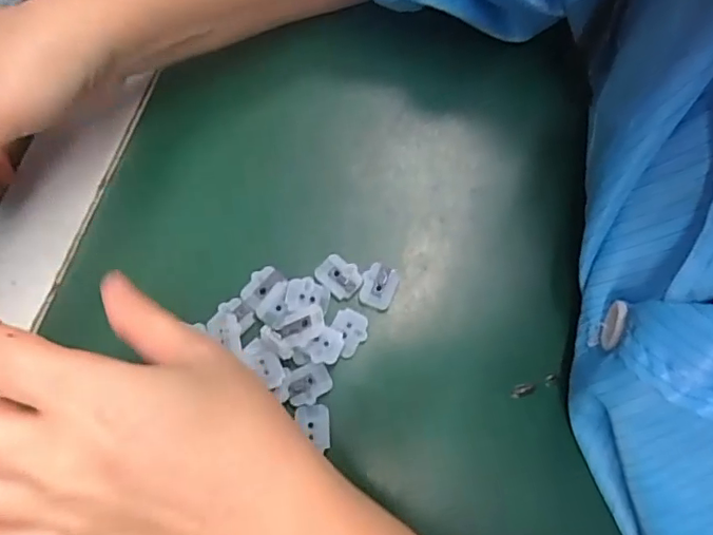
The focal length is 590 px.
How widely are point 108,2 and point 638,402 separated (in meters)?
0.259

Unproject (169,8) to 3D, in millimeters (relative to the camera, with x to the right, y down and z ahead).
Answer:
(-83, -114, 259)

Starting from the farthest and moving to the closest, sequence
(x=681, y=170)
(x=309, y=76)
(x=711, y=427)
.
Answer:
(x=309, y=76) → (x=681, y=170) → (x=711, y=427)

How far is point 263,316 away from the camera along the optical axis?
0.275 meters

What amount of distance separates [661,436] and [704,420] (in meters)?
0.015

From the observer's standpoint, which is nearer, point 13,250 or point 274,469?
point 274,469

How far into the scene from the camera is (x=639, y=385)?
20.4 cm

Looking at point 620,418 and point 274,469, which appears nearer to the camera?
point 274,469

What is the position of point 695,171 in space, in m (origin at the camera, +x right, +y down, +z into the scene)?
(0.126, -0.036, 0.222)

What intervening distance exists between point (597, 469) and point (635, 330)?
0.081m

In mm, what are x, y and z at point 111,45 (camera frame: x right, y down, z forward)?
(-105, -94, 248)

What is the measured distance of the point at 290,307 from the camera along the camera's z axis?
27.3 cm

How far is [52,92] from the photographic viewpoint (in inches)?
9.44

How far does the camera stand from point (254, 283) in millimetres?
282

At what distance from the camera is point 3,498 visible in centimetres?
17.7

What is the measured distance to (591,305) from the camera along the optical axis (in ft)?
0.828

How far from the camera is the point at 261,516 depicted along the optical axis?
0.576 ft

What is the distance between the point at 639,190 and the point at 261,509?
185 millimetres

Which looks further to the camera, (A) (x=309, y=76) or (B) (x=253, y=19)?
(A) (x=309, y=76)

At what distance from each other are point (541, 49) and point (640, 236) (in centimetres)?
13.4

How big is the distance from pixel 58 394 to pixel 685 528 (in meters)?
0.219

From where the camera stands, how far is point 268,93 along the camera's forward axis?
0.322 m

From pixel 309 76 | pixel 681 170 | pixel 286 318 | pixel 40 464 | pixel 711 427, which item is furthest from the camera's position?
pixel 309 76
